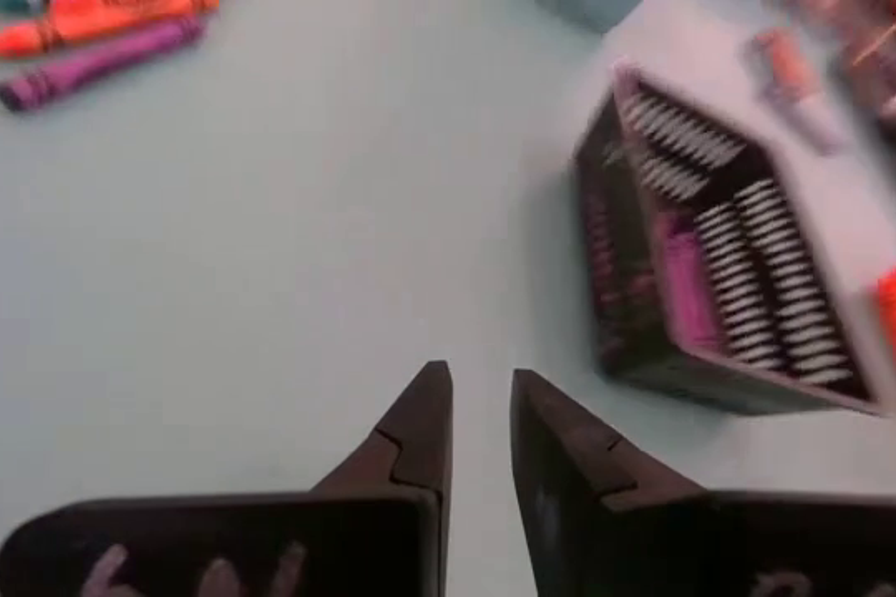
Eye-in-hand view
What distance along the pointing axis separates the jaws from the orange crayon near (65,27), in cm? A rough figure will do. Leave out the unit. 11
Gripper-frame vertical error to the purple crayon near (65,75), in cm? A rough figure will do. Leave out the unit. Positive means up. 6
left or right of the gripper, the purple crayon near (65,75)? left
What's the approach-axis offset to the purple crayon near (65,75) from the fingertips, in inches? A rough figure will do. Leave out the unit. 4
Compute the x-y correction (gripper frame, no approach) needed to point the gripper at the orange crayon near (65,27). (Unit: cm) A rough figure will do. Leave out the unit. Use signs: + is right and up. (-14, 8)
